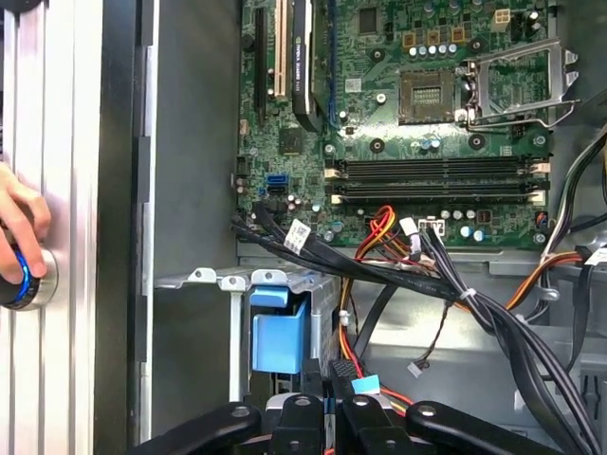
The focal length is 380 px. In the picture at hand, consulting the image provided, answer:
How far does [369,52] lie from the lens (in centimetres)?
30.7

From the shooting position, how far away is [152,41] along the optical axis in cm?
18.1

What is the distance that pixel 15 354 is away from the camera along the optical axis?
40.7cm

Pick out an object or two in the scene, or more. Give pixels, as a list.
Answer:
- black wire (417,282)

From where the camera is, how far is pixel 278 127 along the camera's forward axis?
12.73 inches

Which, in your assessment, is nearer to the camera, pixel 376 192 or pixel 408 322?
pixel 376 192

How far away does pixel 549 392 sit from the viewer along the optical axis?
18.3cm

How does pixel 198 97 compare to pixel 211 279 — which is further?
pixel 198 97

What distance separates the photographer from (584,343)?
0.217 metres

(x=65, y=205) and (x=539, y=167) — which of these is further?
(x=65, y=205)

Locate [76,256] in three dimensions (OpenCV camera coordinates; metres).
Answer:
(-0.236, 0.026, 0.391)

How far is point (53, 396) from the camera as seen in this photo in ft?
1.294

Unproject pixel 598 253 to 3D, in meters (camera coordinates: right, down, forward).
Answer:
(0.165, 0.012, 0.207)

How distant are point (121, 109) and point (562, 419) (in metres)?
0.255

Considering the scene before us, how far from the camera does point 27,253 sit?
36.3 centimetres

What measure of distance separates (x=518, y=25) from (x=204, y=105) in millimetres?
238

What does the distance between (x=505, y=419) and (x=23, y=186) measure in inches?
19.85

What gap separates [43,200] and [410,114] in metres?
0.374
